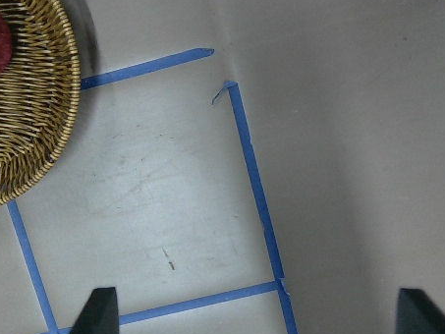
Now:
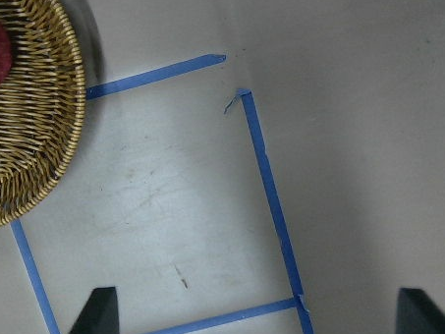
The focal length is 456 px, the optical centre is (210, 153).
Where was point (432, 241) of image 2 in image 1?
[408, 229]
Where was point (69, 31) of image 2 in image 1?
[65, 24]
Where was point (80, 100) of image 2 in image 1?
[75, 88]
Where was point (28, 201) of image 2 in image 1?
[25, 183]
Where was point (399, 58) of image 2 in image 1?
[377, 54]
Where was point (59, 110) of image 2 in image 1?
[55, 98]
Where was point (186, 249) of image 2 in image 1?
[173, 233]
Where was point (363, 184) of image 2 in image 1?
[343, 173]
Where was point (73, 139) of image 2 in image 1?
[68, 125]
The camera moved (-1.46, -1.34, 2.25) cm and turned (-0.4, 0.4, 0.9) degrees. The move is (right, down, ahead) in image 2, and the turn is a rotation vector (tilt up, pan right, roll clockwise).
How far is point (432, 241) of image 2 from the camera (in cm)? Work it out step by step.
In image 1: (408, 229)
Lens distortion: small
Without the rotation = (408, 229) rotated by (0.4, -0.4, -0.9) degrees = (405, 222)
Parallax in x = 405 − 432 = -27 px
Pixels from centre = 405 − 210 = 195 px
Depth = (focal length × move right − pixels from centre × move ahead) ÷ parallax = (456 × (-1.46) − 195 × 2.25) ÷ (-27) = (-665.76 − 438.75) ÷ (-27) = -1104.51 ÷ (-27) = 40.9 cm
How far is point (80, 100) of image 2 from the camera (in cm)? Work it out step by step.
In image 1: (75, 88)
Lens distortion: small
Without the rotation = (75, 88) rotated by (0.4, -0.4, -0.9) degrees = (70, 87)
Parallax in y = 87 − 100 = -13 px
Pixels from centre = 87 − 153 = -66 px
Depth = (focal length × move down − pixels from centre × move ahead) ÷ parallax = (456 × (-1.34) − (-66) × 2.25) ÷ (-13) = (-611.04 − (-148.5)) ÷ (-13) = -462.54 ÷ (-13) = 35.6 cm
